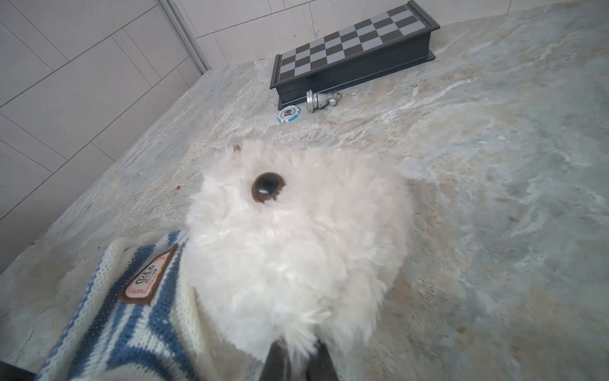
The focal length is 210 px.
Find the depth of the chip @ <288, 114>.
Around 361 millimeters
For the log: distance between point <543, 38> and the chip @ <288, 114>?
Around 336 millimeters
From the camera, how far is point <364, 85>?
Around 338 millimeters
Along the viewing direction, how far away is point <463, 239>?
Around 173 millimeters
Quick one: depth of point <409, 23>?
Around 320 millimeters
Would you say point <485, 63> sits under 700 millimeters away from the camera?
Yes
